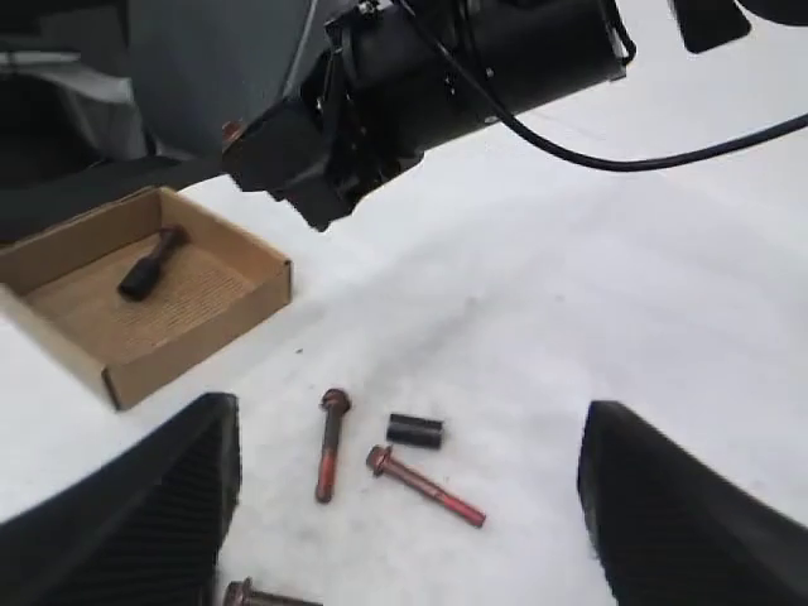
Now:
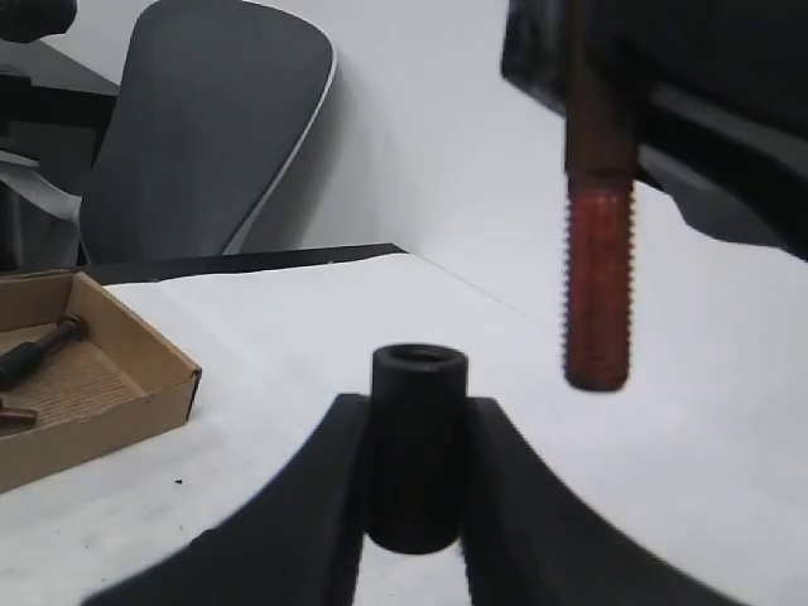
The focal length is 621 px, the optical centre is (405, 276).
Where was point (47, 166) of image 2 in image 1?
[87, 54]
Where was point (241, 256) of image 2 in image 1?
hidden
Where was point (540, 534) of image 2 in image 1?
on the gripper
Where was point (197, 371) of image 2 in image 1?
[288, 262]
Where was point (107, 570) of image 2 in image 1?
[265, 428]
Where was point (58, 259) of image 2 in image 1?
[127, 135]
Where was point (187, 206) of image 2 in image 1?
[229, 73]
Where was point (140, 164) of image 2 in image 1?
[173, 37]
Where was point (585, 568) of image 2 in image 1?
on the gripper
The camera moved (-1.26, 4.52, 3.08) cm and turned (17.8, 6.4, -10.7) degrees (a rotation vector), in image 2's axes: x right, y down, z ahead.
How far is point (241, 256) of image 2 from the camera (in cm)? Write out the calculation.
Match in image 1: hidden, so can't triangulate
Depth by eye ≈ 69.4 cm
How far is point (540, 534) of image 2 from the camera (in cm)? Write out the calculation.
Match in image 1: it moves with the camera, so can't triangulate
Depth by eye ≈ 7.3 cm
